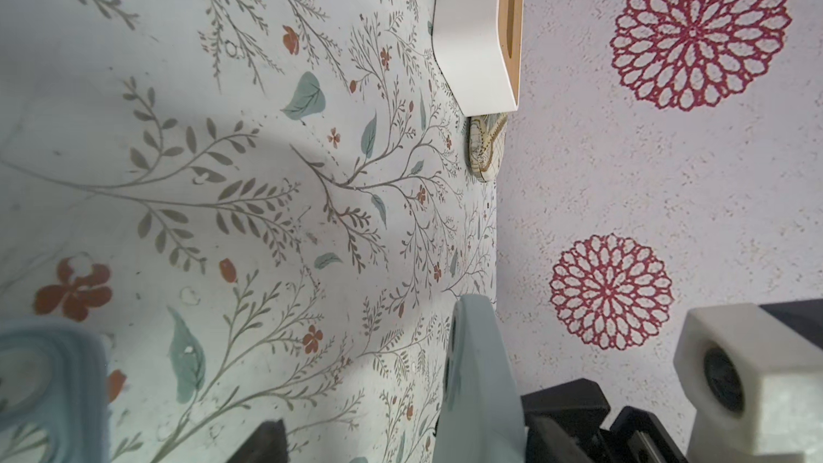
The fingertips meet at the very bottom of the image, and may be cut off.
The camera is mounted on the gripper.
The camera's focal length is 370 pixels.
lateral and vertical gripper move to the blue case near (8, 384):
9.6 cm left and 1.6 cm up
